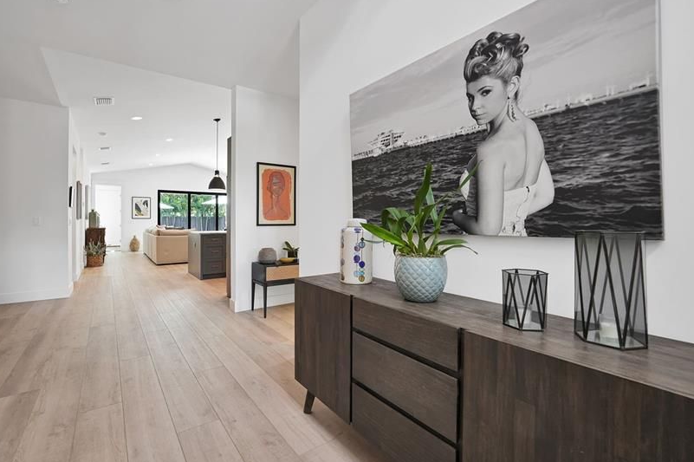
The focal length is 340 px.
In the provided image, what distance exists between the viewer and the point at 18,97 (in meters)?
3.97

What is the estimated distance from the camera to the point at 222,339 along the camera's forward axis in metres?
2.99

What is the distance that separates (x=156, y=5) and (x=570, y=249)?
3.01m

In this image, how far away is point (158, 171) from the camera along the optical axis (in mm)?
11163

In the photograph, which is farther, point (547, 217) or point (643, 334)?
point (547, 217)

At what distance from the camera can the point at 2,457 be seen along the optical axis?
1410mm

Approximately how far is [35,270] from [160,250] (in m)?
3.48

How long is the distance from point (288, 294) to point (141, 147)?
18.2ft

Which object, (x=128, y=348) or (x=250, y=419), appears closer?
(x=250, y=419)

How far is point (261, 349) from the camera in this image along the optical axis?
277cm

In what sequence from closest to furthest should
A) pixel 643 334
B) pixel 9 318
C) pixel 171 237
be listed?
pixel 643 334, pixel 9 318, pixel 171 237

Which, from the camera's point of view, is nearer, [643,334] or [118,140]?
[643,334]

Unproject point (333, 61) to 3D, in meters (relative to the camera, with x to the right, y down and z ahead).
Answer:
(-0.10, -1.13, 2.29)

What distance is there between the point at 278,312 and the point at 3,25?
11.5 ft

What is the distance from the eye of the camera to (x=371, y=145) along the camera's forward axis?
6.24ft

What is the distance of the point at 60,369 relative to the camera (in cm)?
226

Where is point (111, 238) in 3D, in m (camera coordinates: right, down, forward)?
(-7.84, 0.27, 10.71)

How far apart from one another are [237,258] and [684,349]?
12.1ft

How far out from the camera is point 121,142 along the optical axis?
665 cm

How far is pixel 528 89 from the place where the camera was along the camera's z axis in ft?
4.17

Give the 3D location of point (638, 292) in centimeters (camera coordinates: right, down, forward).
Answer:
(73, 16, 92)

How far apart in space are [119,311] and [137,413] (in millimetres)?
2509

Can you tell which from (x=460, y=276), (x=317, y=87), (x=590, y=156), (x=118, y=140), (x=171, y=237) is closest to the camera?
(x=590, y=156)
